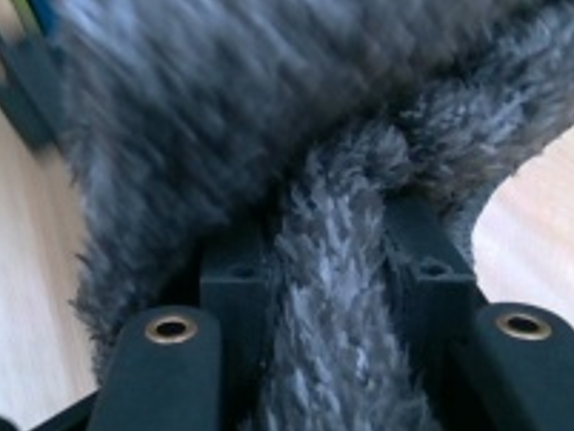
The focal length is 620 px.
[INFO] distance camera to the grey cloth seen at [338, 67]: 0.078 meters
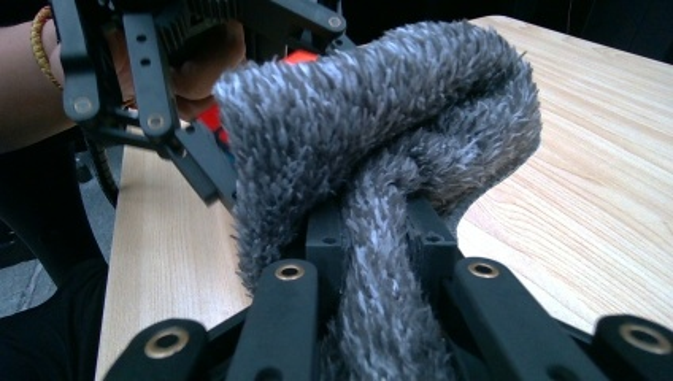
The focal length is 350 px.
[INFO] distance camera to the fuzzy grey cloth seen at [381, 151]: 0.089 meters
